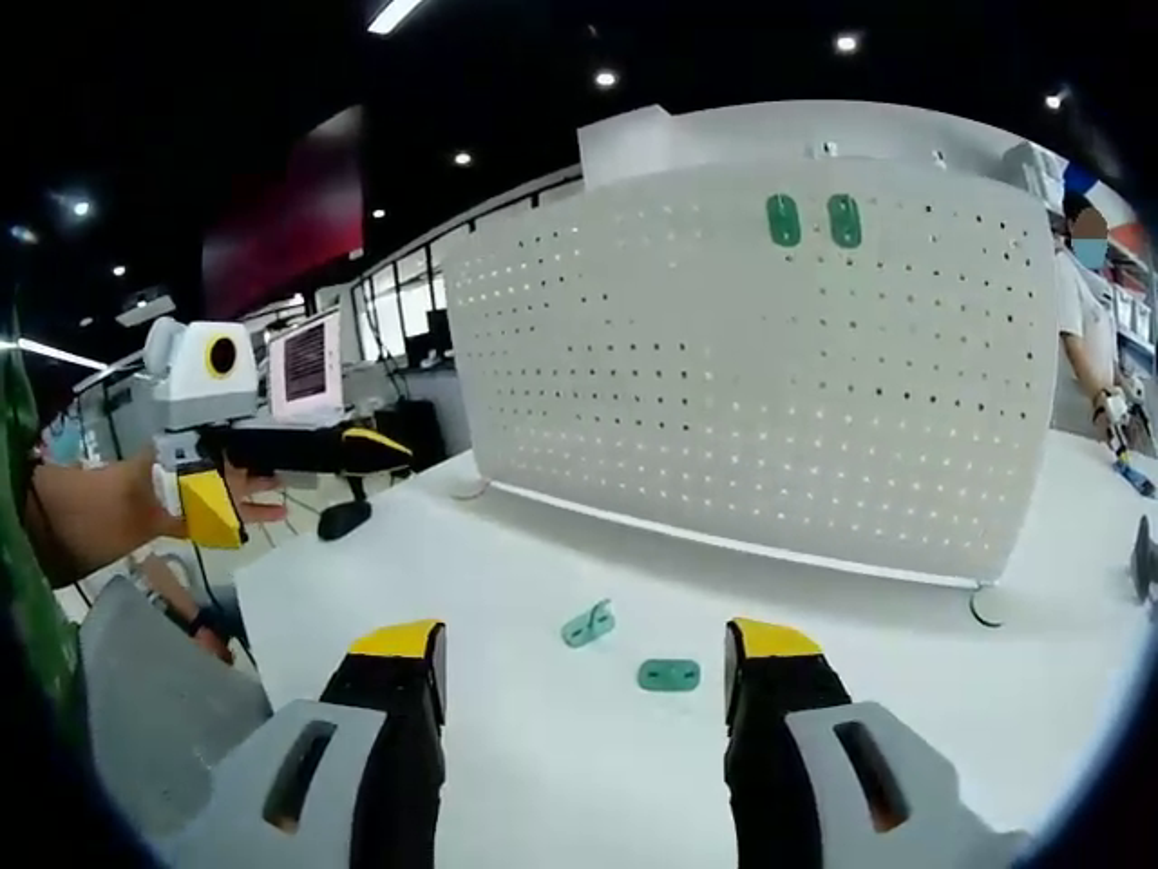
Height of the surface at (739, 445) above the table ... 11.6 cm.
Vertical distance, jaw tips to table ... 14.9 cm.
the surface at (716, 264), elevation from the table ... 28.0 cm.
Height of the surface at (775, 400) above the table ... 16.2 cm.
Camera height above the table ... 24.7 cm.
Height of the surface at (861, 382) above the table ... 18.5 cm.
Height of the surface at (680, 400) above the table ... 15.5 cm.
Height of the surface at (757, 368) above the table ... 18.9 cm.
